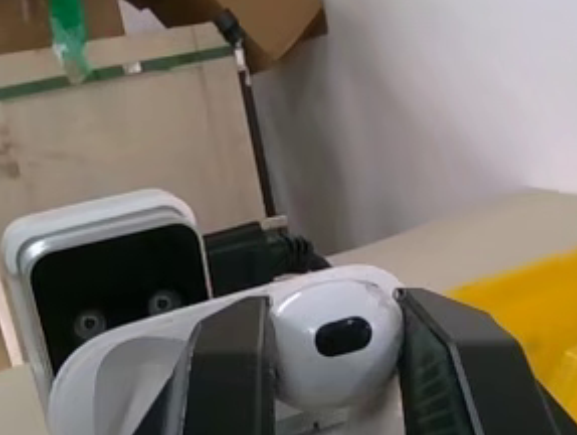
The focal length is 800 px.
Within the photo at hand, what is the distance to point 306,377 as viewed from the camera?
0.304 feet

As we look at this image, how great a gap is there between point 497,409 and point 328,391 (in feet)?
0.09

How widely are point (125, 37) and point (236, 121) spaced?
8.02 inches

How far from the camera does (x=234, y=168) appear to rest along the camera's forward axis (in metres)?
1.22

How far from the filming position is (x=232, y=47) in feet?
3.89

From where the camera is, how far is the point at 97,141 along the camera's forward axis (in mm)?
1102

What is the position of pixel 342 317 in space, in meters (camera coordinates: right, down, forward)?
(0.006, 0.012, 0.093)

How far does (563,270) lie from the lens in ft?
1.63

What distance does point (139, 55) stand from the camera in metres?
1.12

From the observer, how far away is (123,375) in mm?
157

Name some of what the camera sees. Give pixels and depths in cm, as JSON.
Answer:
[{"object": "earbuds", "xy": [336, 343], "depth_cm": 9.2}]

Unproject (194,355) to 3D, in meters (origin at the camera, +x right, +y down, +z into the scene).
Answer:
(-0.009, 0.013, 0.077)

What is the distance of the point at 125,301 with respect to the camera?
19.7 centimetres

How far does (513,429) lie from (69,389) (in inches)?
4.54
